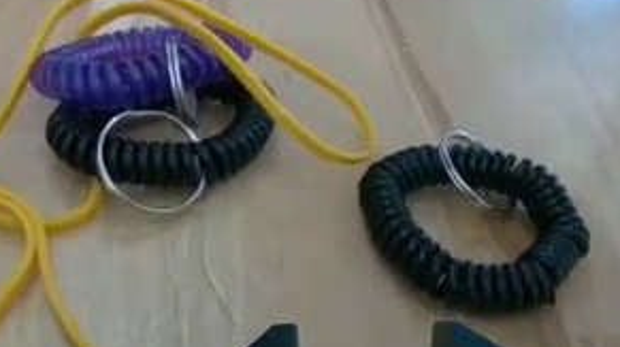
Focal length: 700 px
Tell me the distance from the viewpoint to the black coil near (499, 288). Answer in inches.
5.5in from the camera.
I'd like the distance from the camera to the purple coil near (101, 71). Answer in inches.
It's 6.1in away.
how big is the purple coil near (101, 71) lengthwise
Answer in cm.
It's about 4.1cm long.
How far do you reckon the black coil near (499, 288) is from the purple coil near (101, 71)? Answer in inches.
Somewhere around 3.9in.
